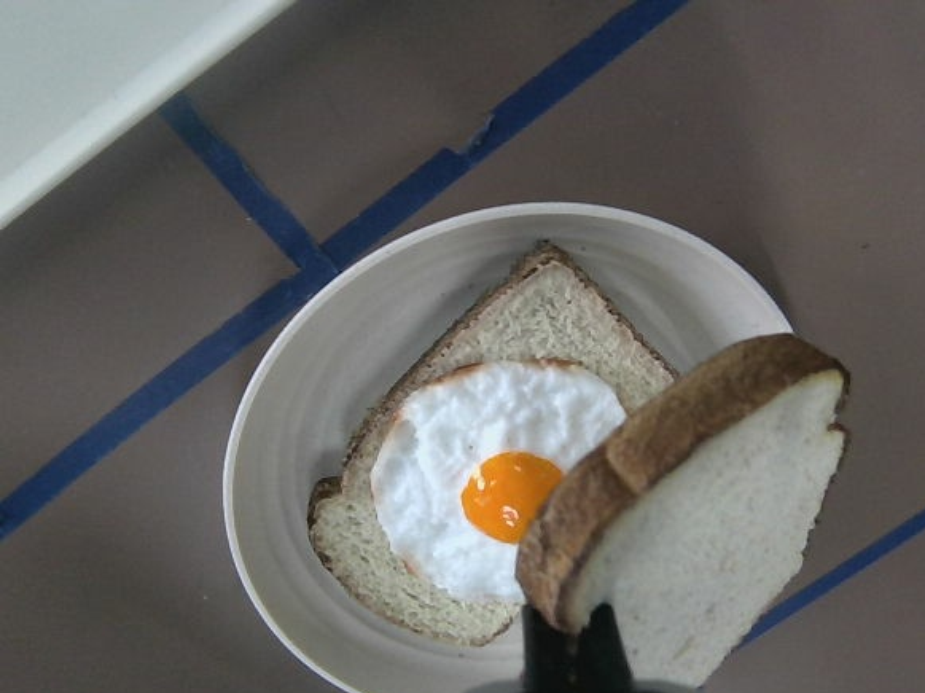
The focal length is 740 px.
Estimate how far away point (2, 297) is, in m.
0.218
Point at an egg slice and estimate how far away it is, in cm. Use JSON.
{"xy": [480, 445], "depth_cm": 23.3}
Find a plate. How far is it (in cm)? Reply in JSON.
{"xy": [691, 301], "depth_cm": 24.2}
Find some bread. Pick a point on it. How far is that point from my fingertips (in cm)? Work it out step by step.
Where the fingertips would meet: pixel (567, 649), depth ≈ 16.0 cm
Bread: pixel (680, 524), depth ≈ 15.4 cm
Ahead = object depth - fingertip depth = 15.4 - 16.0 = -0.6 cm
Right of the fingertips ≈ 2.3 cm
Down from the fingertips ≈ -2.8 cm
Distance = sqrt(ahead^2 + right^2 + down^2) = sqrt((-0.6)^2 + 2.3^2 + (-2.8)^2) = 3.7 cm
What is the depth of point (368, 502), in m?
0.245
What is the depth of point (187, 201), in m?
0.216
